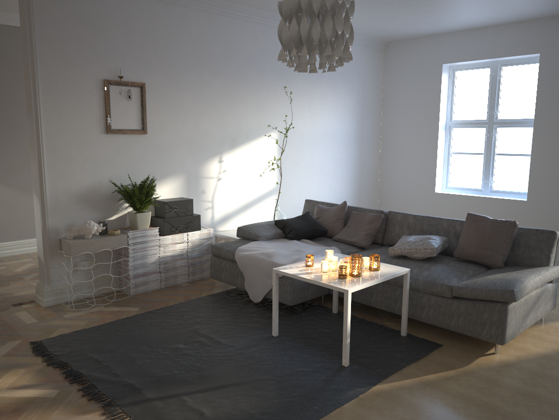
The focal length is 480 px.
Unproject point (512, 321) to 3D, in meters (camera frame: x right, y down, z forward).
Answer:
(1.54, 0.68, 3.20)

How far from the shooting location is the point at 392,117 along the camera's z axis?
7.07 meters

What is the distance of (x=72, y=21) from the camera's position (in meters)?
4.00

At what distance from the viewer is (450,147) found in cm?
673

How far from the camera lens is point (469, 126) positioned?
21.3ft

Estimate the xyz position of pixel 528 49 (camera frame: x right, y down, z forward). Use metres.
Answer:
(2.92, -1.97, 5.68)

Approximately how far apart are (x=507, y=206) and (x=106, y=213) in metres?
4.72

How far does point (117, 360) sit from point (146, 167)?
207 centimetres

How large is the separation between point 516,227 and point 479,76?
3362 mm

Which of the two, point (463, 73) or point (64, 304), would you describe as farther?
point (463, 73)

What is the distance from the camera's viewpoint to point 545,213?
574 centimetres

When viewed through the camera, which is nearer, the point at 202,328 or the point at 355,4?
the point at 202,328

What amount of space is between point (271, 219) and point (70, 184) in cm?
214

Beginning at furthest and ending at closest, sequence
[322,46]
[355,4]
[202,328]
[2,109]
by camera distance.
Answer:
[2,109] → [355,4] → [202,328] → [322,46]

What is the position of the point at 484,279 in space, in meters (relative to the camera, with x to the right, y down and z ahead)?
(1.42, 0.43, 3.36)

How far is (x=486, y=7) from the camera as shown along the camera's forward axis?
511 centimetres

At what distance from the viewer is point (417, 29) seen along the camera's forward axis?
20.2ft

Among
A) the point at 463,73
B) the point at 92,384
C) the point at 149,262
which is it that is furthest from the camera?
the point at 463,73

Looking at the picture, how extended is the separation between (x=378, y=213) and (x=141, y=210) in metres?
2.24

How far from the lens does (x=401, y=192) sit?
7101 millimetres

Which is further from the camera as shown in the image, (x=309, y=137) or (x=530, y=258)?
(x=309, y=137)

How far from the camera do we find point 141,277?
443 centimetres

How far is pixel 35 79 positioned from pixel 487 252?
3809 mm
